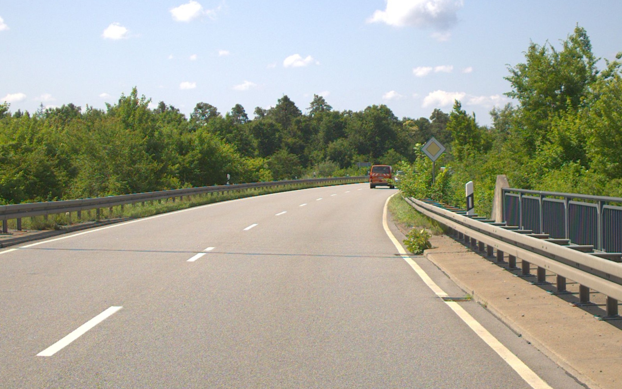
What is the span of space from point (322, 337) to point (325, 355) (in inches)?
53.1

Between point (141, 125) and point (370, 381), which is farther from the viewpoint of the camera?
point (141, 125)

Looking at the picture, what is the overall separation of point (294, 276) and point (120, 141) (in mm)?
45285

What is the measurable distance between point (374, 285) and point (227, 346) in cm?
682

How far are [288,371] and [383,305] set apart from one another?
530 cm

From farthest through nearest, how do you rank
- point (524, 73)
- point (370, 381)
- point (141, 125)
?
point (141, 125), point (524, 73), point (370, 381)

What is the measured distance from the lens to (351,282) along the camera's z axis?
1893 centimetres

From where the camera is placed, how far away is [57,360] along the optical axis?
10765 millimetres

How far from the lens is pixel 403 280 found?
19.1 metres

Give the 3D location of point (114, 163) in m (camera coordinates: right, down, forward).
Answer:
(-9.25, -1.46, 63.03)

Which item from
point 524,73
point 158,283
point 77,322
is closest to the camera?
point 77,322

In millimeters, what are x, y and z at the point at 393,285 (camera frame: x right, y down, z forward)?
(1123, 1235, 18369)

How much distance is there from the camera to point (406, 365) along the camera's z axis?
35.3 feet

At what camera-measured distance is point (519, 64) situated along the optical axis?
47.2 m

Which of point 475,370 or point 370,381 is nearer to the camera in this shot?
point 370,381

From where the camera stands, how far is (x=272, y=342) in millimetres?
12080

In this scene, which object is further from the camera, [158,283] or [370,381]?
[158,283]

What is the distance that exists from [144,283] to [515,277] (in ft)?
16.7

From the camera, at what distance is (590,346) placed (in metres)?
11.2

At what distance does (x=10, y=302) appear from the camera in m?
15.3

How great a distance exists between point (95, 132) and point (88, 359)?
53.9 m

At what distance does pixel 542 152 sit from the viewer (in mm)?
45815

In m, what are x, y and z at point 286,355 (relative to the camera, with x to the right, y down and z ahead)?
(-0.20, 1.34, 11.24)
